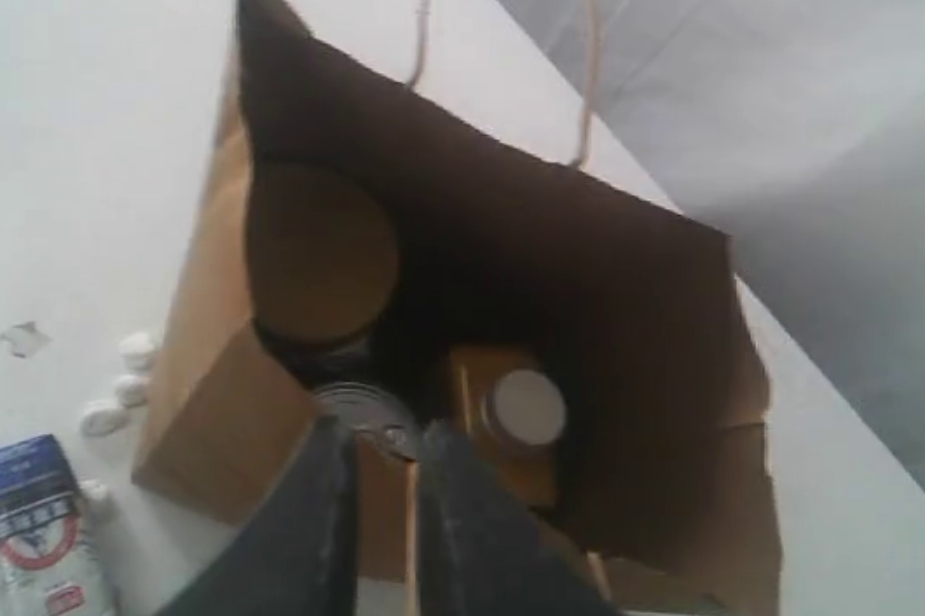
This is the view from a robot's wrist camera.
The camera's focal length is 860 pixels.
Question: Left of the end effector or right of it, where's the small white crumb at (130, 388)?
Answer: left

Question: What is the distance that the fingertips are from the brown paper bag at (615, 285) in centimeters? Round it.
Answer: about 33 centimeters

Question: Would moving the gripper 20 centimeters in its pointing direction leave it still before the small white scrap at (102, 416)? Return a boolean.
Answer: true

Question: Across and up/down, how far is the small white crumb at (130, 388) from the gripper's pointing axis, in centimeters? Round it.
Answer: left: 14 centimeters; down: 17 centimeters

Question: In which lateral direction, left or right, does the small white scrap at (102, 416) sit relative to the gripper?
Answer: left

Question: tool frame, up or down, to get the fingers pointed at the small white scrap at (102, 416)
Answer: down

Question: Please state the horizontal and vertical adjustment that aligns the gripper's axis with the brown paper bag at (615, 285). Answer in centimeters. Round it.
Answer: right: 12 centimeters; down: 9 centimeters

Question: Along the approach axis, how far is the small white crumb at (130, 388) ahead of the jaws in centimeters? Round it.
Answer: about 35 centimeters

